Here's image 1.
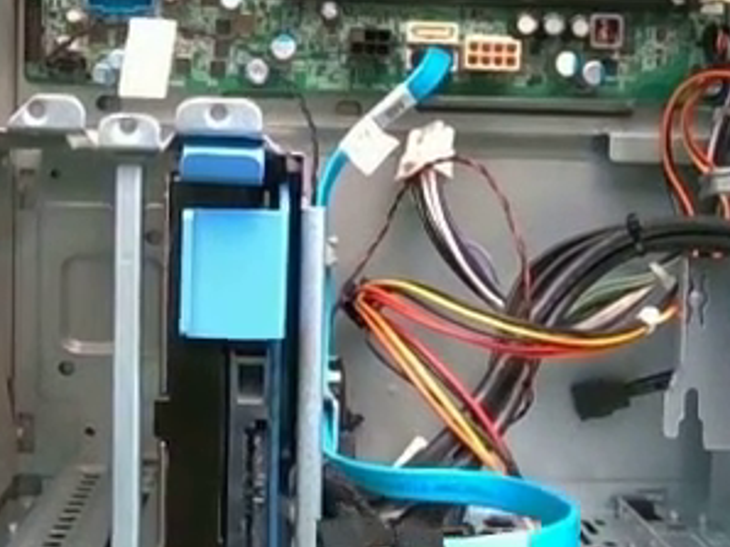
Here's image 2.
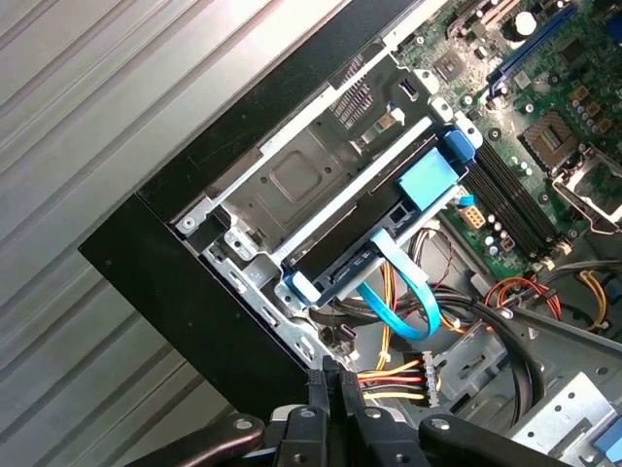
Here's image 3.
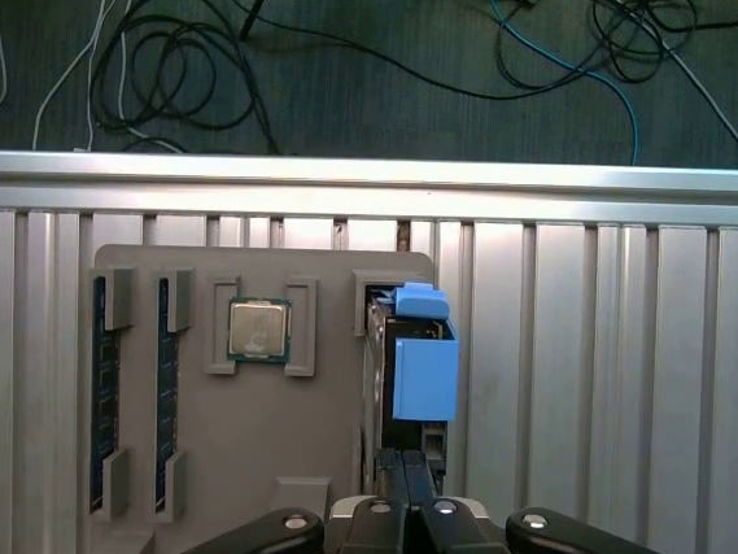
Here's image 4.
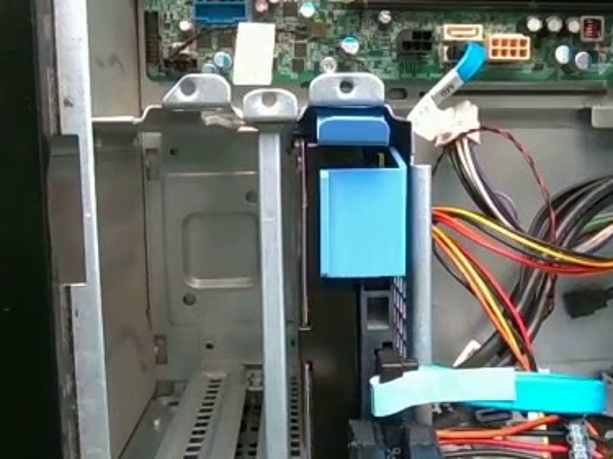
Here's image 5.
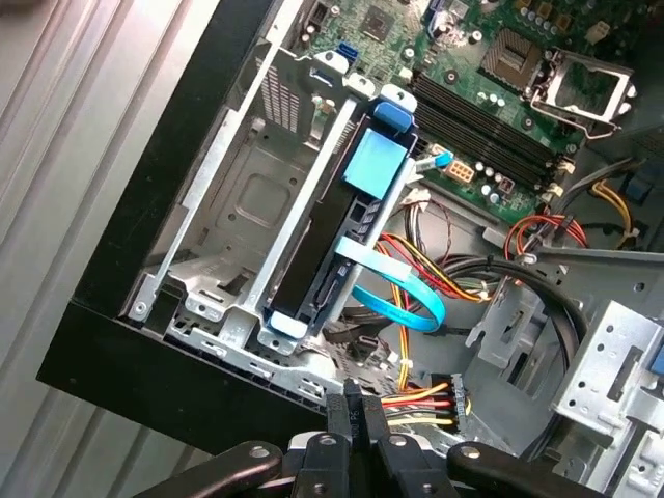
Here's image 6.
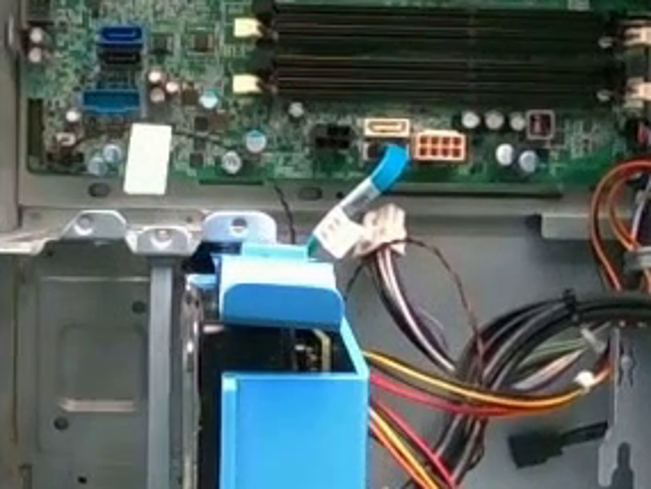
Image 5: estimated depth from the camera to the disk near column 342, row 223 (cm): 19
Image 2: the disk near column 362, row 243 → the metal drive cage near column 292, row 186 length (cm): 16
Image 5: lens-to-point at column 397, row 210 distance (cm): 34
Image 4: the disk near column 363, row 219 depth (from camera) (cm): 15
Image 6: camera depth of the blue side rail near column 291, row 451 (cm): 12
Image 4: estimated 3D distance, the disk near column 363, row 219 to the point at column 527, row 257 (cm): 12
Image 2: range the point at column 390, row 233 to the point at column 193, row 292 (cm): 10
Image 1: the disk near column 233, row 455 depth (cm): 20
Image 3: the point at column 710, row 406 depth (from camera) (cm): 33
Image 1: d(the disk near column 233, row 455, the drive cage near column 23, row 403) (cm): 17
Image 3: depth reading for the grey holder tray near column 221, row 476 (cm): 32
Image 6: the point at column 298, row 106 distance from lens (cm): 34
